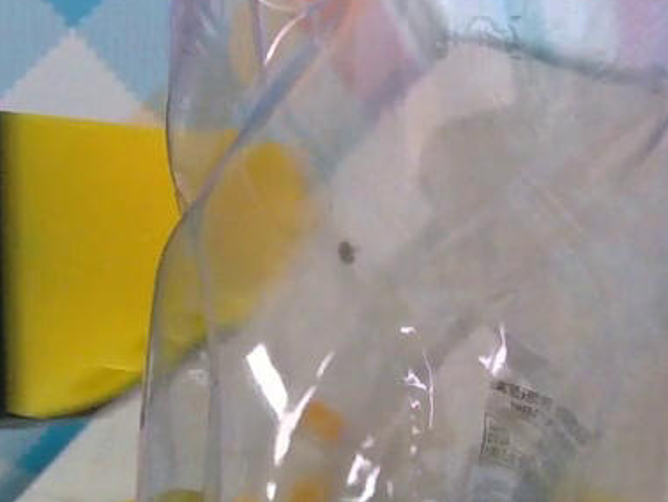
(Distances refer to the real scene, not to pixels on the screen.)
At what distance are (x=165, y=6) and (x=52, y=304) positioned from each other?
0.546 meters

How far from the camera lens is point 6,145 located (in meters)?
0.130

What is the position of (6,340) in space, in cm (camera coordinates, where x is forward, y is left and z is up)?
(12.3, 5.8, -1.6)

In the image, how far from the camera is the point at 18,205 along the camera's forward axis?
128 mm

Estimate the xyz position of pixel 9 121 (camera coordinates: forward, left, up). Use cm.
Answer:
(13.1, 6.1, 2.4)

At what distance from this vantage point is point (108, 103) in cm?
61.8

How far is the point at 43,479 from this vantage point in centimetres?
65.0

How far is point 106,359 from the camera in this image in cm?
12.8

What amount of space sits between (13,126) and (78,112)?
0.511 m

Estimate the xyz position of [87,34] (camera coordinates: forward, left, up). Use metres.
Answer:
(0.585, 0.207, 0.182)

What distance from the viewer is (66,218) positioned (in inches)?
5.09

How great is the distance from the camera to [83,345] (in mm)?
127

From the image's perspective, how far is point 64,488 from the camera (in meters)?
0.628

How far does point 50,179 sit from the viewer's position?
130 mm
